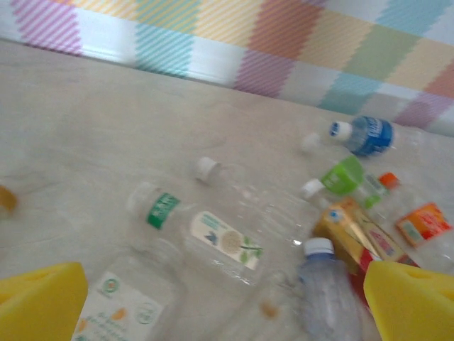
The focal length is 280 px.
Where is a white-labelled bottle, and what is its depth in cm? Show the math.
Position in the image: (221, 244)
Edges: (186, 263), (206, 206)
Size in the image = √((206 - 186)² + (263 - 206)²) = 60 px
True size ≈ 6.3 cm
Depth = focal length × true size / size in the image = 280 × 6.3 / 60 = 29.4 cm
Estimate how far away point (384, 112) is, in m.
0.57
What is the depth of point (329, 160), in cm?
40.0
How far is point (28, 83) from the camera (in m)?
0.40
